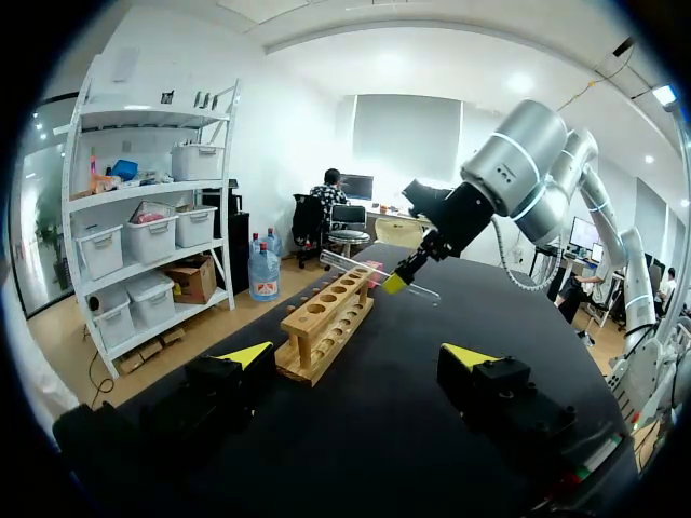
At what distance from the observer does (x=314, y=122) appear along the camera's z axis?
2.52 metres

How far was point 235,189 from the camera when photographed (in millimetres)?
1879

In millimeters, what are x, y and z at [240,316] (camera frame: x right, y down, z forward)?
(-896, 412, 1568)

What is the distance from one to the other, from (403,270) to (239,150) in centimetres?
215.6

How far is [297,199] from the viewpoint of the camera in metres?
2.44

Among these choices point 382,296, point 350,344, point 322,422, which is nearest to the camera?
point 322,422

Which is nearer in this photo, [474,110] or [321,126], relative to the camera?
[474,110]

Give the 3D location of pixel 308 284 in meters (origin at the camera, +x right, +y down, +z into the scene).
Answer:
(-0.491, 0.214, 2.301)

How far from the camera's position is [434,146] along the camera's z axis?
8.110 ft

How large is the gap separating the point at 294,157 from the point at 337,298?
2.62 metres

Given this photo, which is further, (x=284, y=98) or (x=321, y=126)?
(x=321, y=126)

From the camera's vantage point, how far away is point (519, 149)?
8.10 inches

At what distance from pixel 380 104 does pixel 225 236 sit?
8.503ft

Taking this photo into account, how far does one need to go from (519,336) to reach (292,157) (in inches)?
107.31

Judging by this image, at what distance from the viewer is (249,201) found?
2090 millimetres

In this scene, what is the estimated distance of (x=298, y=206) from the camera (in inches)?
96.83

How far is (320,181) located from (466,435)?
3221 mm

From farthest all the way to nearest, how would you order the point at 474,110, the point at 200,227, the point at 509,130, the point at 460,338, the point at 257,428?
the point at 474,110, the point at 200,227, the point at 460,338, the point at 509,130, the point at 257,428

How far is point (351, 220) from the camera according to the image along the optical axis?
207.5cm

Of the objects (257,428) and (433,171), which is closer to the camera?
(257,428)

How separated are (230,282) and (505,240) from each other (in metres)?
3.13

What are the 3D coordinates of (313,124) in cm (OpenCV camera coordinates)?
(-55.0, -180.6, 252.6)

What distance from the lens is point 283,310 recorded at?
39.3 cm
